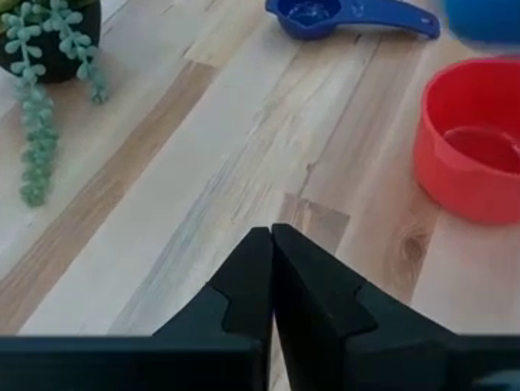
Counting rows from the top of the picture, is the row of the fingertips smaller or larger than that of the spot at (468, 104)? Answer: larger
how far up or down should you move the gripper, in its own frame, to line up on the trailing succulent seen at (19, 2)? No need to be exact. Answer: up: 5 centimetres
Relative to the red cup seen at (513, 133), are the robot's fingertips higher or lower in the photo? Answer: lower
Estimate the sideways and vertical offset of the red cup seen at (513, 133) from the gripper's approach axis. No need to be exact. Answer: right: 16 centimetres; down: 2 centimetres
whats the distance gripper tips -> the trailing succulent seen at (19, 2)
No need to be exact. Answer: 29 centimetres
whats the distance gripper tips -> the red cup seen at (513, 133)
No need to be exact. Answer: 23 centimetres
